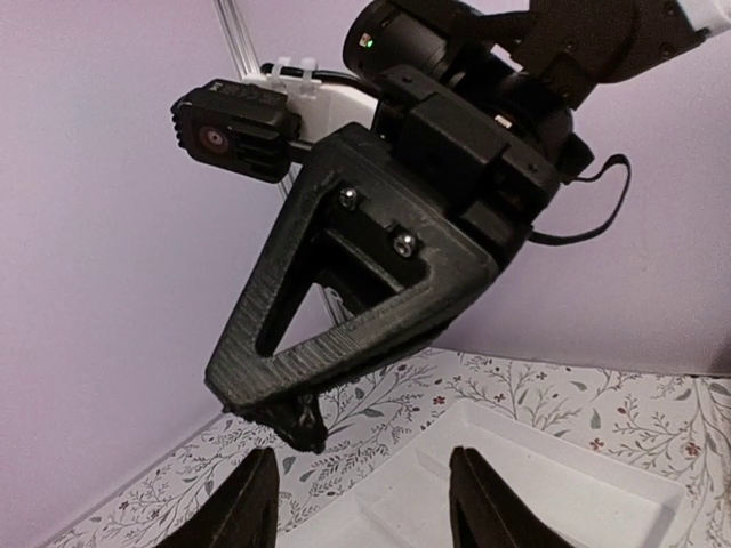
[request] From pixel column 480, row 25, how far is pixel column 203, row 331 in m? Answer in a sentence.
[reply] Pixel column 480, row 25 and pixel column 203, row 331 sit about 0.595 m from each other.
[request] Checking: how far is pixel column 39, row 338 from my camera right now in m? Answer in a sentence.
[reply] The picture puts pixel column 39, row 338 at a depth of 0.418 m.
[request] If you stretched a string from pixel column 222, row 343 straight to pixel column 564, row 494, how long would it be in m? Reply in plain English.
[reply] Straight-line distance, pixel column 222, row 343 to pixel column 564, row 494: 0.343 m.
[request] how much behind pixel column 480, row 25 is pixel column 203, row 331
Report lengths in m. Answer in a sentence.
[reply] Behind pixel column 480, row 25, at a greater camera distance, sits pixel column 203, row 331, by 0.457 m.
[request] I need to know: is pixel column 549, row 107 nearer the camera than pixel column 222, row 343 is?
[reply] nope
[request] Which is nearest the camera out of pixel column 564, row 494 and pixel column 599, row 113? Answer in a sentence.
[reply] Looking at pixel column 564, row 494 and pixel column 599, row 113, what sits nearer the lens is pixel column 564, row 494.
